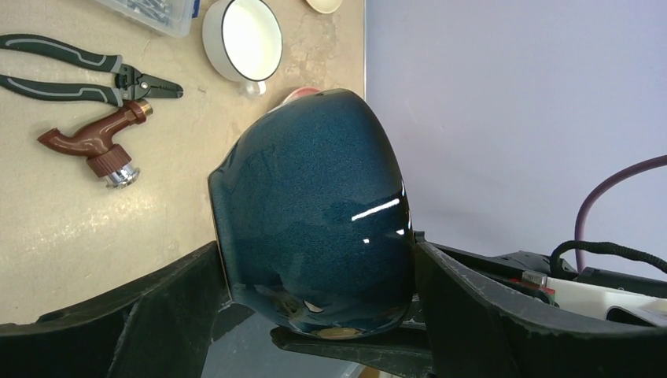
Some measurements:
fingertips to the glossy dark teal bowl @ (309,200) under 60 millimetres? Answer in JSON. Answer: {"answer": true}
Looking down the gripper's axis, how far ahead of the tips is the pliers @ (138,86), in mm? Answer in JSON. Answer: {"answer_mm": 267}
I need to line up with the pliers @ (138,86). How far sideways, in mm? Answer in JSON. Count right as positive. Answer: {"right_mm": -223}
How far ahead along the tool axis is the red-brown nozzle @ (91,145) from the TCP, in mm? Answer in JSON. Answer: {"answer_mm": 185}
